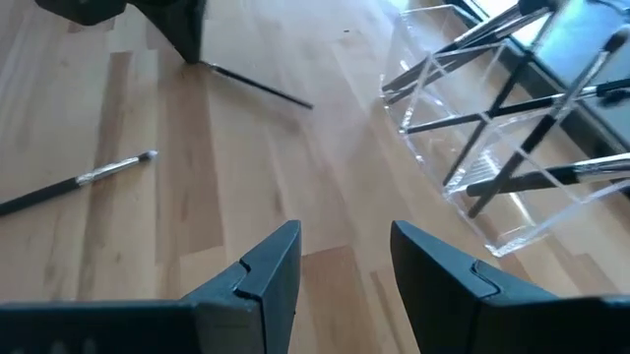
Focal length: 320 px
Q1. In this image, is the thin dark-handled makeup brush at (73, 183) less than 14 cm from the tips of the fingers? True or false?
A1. false

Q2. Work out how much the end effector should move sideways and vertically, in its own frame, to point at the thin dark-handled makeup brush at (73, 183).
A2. left 18.6 cm and down 2.6 cm

